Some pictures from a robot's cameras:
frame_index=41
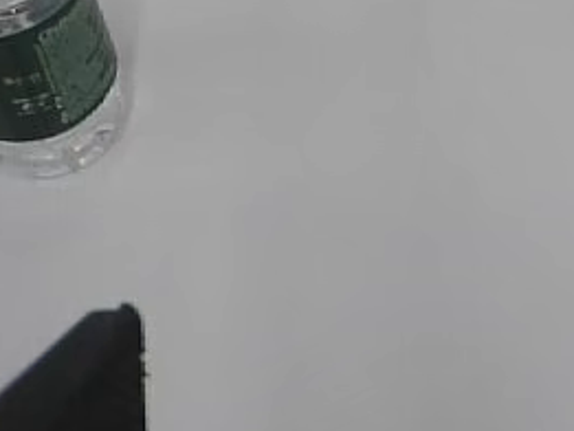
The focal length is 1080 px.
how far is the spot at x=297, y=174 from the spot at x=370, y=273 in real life 0.052 m
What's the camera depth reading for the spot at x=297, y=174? 0.414 m
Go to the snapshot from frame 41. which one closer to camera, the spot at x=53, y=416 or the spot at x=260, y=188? The spot at x=53, y=416
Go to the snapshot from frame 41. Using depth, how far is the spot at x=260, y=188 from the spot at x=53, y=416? 0.313 m
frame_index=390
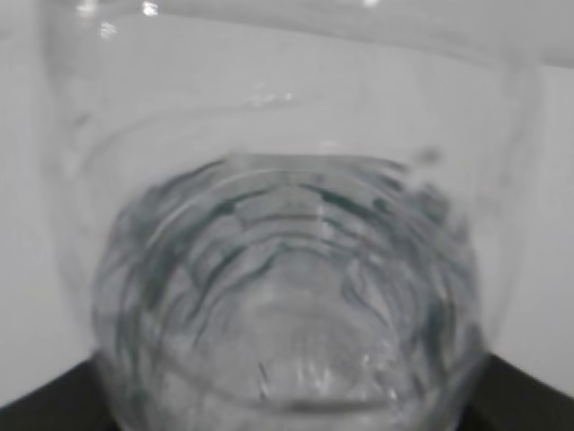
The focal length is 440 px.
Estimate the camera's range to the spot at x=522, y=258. 0.202 m
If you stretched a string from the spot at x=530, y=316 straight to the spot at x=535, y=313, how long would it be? 0.003 m
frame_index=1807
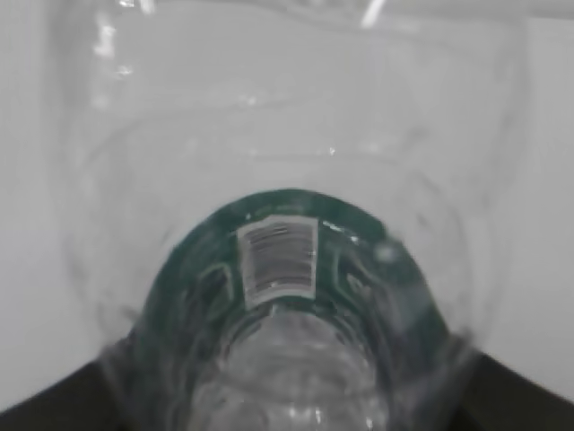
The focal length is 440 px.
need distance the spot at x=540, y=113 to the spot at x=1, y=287 0.290 m
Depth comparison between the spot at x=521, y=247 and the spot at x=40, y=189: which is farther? The spot at x=40, y=189
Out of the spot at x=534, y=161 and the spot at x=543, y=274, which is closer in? The spot at x=543, y=274
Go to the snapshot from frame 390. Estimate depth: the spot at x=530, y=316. 0.177 m
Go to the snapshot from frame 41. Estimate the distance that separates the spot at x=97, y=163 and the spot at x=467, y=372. 0.163 m
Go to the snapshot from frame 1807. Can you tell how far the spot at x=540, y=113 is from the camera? 0.261 m
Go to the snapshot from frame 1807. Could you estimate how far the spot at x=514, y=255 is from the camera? 0.184 m
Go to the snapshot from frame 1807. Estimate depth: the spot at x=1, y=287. 0.179 m
